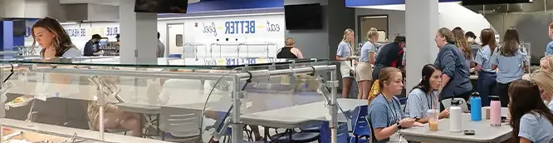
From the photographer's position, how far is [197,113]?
2582mm

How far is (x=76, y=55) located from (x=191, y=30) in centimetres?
1432

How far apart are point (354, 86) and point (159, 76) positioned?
878cm

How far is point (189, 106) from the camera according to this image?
2.64 metres

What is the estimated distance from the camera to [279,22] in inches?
643

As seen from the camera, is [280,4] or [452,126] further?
[280,4]

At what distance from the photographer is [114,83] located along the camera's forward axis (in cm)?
303

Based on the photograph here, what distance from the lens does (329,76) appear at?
281cm

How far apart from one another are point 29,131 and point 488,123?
9.71ft

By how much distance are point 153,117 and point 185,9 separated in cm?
889

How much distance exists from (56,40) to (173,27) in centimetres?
1481

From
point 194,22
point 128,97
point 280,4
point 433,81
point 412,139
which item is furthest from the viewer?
point 194,22

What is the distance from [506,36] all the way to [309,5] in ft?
24.2

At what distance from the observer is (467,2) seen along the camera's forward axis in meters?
9.67

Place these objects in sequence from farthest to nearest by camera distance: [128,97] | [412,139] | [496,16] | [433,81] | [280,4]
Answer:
[280,4] > [496,16] > [433,81] > [412,139] > [128,97]

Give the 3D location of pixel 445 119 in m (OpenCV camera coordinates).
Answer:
(1.24, 0.35, 4.95)

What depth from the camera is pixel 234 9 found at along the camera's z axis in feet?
54.2

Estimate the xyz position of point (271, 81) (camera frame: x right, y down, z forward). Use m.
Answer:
(-0.01, 0.04, 2.53)

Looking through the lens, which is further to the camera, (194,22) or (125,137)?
(194,22)

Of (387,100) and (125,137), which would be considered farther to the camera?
(387,100)

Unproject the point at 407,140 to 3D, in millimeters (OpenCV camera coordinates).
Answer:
(869, 455, 4486)

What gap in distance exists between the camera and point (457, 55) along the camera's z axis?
709 centimetres

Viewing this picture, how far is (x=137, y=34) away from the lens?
1155cm
